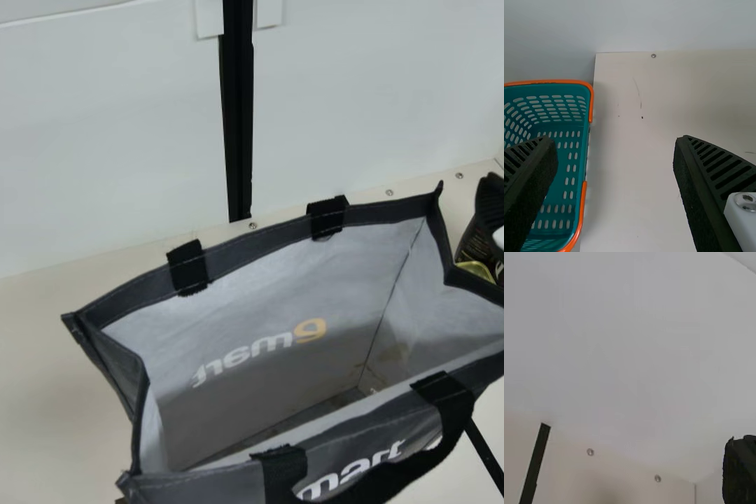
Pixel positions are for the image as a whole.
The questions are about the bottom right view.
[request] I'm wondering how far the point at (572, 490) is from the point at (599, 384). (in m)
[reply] 0.179 meters
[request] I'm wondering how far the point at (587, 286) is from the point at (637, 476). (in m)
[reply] 0.373 meters
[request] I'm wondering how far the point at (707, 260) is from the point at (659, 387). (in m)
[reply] 0.206 meters
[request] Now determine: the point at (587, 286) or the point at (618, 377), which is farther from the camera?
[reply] the point at (618, 377)
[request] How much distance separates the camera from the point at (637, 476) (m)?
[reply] 0.728 meters
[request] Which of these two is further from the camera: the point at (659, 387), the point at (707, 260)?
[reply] the point at (659, 387)
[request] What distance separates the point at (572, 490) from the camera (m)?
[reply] 0.643 meters
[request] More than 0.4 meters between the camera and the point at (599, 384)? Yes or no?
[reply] yes
